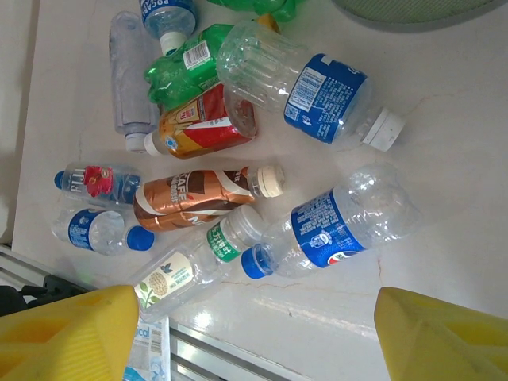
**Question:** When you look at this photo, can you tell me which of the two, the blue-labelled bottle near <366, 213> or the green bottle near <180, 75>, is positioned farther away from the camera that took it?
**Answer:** the green bottle

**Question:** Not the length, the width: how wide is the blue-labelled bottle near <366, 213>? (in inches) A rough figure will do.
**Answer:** 2 inches

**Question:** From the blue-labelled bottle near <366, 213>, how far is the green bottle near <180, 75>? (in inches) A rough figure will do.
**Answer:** 9 inches

